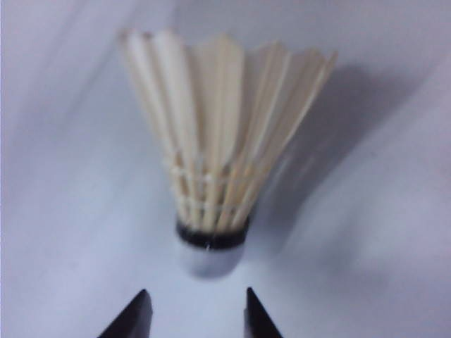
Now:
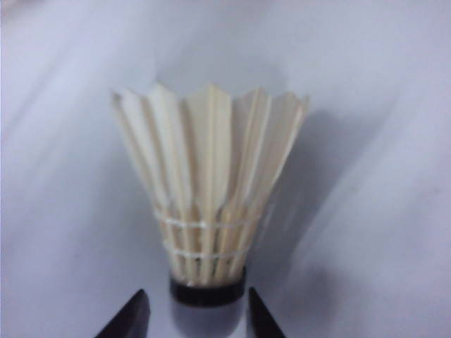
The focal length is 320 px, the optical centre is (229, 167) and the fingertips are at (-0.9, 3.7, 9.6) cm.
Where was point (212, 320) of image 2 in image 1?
[213, 262]
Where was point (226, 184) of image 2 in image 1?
[233, 142]
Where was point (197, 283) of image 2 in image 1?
[200, 229]
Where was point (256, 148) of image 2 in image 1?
[268, 109]
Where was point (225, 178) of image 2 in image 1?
[232, 137]
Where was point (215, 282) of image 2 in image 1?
[218, 229]
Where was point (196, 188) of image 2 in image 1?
[203, 142]
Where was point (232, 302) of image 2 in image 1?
[233, 248]
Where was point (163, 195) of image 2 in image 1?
[170, 145]
